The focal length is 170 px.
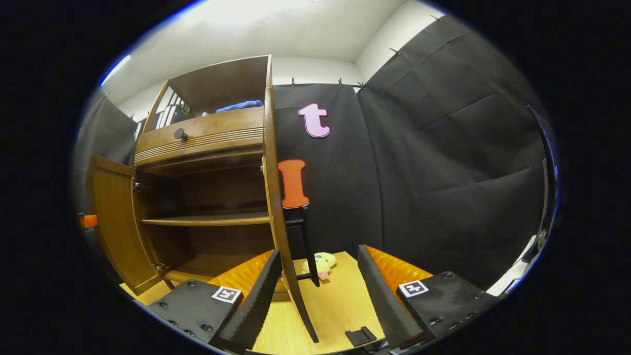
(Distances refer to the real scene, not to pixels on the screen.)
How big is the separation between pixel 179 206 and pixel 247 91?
32.50 inches

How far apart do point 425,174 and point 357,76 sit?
221.1 cm

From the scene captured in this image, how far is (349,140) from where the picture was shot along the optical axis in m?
1.092

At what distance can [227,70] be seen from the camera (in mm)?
560

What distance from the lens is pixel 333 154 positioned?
3.509 feet

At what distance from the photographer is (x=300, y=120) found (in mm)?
1072

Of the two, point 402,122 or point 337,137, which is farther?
point 337,137

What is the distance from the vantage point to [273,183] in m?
0.179

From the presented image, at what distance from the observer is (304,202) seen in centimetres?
102.2

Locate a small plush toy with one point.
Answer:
(319, 261)

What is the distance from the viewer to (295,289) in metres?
0.163

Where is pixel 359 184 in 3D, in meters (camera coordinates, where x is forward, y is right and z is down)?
(1.051, 0.289, 0.055)

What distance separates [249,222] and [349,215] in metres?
0.743

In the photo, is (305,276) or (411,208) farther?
(411,208)

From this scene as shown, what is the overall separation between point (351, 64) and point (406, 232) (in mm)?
2830

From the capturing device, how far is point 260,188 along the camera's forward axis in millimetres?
740

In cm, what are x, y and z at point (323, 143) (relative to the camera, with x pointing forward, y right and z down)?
(107.3, 5.7, -25.9)

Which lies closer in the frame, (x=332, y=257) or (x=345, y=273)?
(x=345, y=273)
